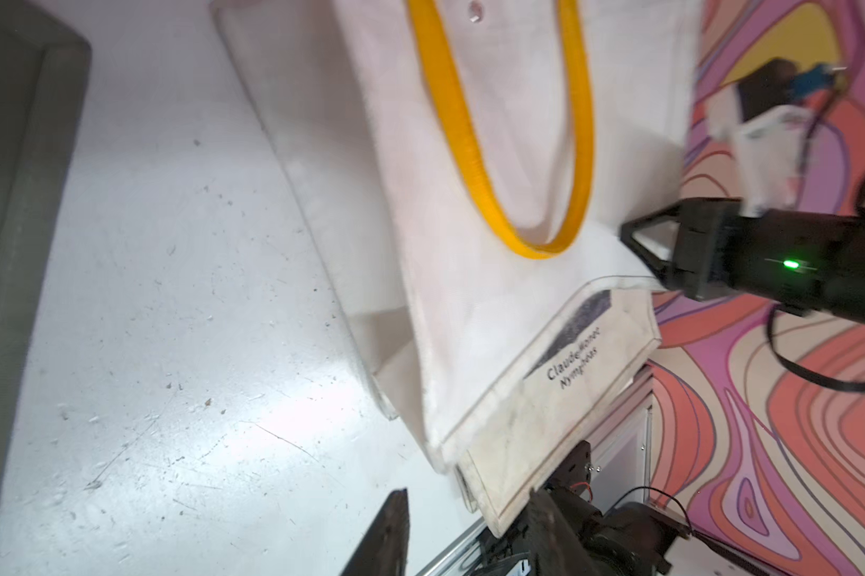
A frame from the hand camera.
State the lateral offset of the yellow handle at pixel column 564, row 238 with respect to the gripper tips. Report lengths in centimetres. right: 7.6 centimetres
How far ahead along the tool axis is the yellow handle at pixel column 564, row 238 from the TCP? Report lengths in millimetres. approx. 205 millimetres
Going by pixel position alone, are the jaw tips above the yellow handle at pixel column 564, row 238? no
